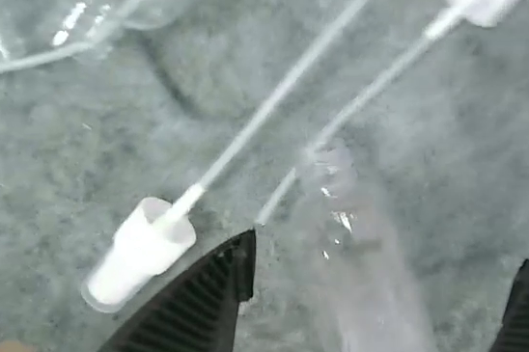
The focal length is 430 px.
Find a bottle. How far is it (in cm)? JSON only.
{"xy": [348, 263], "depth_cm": 18.5}
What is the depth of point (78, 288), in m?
0.174
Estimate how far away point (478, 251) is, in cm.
19.2
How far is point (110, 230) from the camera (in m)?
0.170
